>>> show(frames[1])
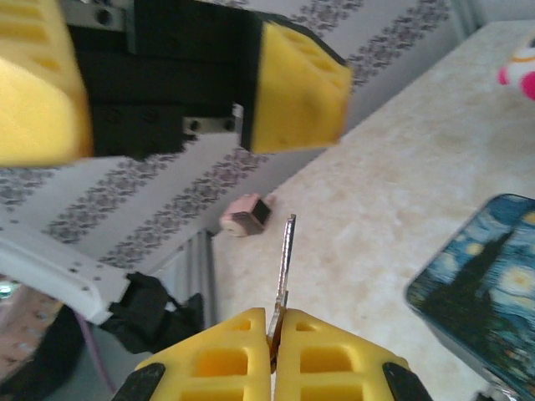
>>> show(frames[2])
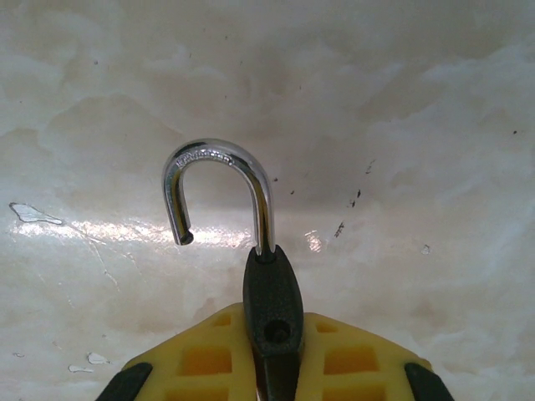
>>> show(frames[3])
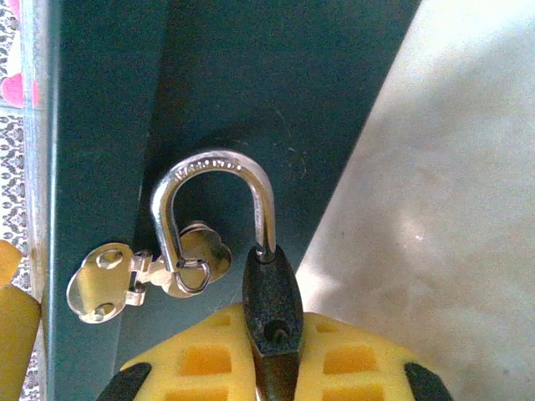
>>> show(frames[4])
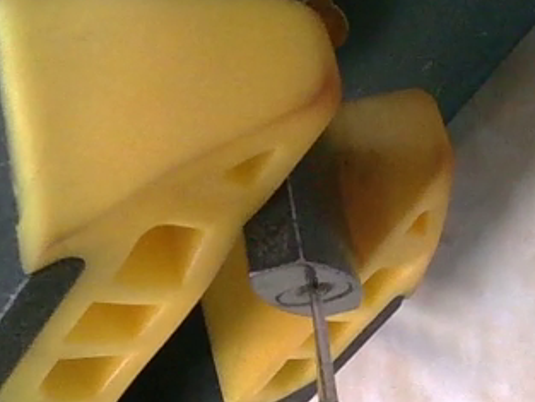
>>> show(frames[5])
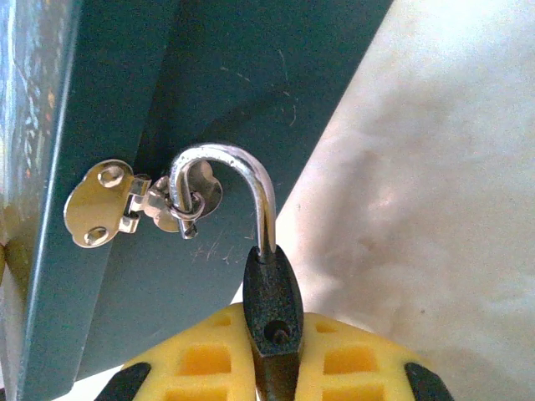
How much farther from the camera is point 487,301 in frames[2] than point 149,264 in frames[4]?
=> 2.8 in
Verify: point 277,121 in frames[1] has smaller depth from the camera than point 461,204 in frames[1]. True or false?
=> true
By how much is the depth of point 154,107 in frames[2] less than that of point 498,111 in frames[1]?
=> 13.8 in
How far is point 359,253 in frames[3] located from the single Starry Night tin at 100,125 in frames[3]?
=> 2.9 in
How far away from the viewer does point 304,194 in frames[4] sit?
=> 3.3 in
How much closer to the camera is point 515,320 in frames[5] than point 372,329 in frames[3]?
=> 0.8 in
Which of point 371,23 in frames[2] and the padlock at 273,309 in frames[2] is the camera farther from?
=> point 371,23 in frames[2]
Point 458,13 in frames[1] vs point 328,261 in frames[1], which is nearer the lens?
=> point 328,261 in frames[1]
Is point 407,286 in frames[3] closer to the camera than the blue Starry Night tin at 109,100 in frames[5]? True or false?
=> false
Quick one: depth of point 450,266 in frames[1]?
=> 10.4 in
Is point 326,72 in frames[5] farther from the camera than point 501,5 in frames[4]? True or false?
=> false
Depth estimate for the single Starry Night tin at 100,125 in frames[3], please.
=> 2.6 in
